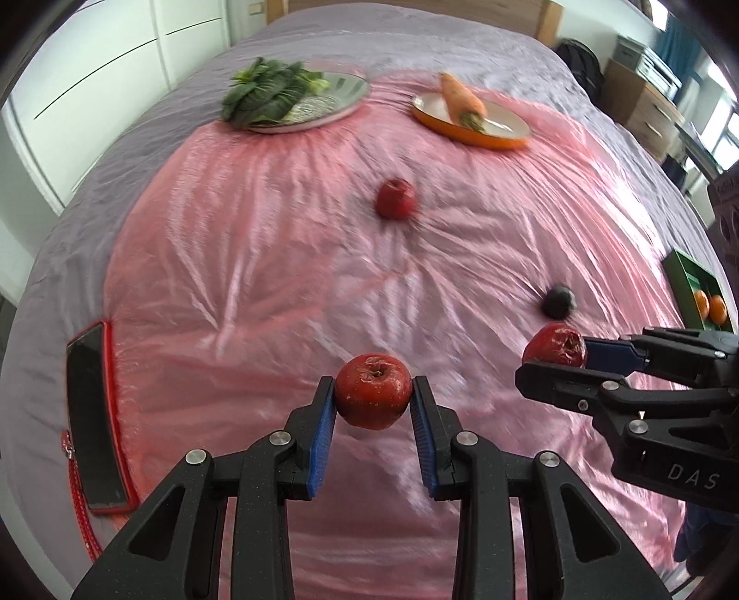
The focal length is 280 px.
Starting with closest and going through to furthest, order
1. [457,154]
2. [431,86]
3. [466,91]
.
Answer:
[457,154]
[466,91]
[431,86]

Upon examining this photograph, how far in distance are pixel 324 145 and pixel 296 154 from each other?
30 millimetres

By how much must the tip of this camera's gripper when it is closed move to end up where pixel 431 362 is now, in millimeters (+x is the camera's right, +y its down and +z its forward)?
(36, -5, 32)

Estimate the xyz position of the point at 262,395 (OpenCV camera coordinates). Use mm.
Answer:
(-61, 47, 146)

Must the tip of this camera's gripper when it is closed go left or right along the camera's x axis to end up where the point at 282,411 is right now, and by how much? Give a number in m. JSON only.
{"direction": "left", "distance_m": 0.048}

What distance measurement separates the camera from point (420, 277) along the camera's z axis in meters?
0.187

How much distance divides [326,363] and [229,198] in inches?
6.21

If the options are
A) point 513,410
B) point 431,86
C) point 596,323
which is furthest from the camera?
point 431,86

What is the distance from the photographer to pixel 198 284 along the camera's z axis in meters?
0.169

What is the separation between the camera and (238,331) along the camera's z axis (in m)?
0.161

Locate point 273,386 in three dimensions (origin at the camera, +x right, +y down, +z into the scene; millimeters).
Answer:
(-55, 42, 149)

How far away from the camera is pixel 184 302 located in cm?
16.3

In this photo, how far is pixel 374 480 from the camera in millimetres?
131

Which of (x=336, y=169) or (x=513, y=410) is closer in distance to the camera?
(x=513, y=410)

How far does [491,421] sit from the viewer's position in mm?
146

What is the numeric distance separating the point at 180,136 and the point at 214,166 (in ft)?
0.544

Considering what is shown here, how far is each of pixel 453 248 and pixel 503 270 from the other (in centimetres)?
4.1

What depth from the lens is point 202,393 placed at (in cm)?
14.2

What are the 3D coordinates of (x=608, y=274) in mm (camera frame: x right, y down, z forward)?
(217, -33, 191)

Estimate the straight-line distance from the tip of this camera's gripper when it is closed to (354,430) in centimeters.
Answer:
3.3

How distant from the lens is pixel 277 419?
14.1 centimetres

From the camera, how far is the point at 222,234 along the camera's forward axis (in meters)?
0.185

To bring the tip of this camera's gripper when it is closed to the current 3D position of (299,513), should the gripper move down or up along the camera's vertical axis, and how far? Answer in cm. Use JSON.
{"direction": "down", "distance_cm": 7.2}

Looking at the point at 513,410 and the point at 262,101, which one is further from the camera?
the point at 262,101

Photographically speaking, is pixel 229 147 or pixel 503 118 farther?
pixel 503 118

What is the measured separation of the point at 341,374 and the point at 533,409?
126 millimetres

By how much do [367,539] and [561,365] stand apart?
12.8 cm
